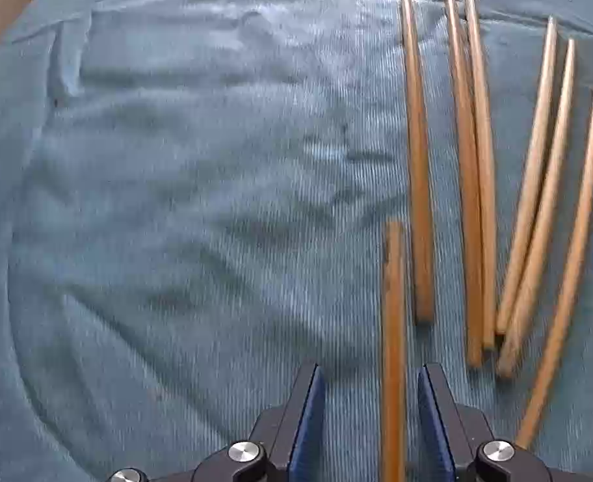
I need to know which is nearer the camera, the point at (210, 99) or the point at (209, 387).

point at (209, 387)

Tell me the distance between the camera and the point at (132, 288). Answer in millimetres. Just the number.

143

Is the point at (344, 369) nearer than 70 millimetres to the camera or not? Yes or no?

No.

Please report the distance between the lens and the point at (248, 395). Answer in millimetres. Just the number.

125

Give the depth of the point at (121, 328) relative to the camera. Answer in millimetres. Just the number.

137

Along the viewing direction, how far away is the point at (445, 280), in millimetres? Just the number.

139

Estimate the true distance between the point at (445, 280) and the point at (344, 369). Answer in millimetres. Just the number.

50

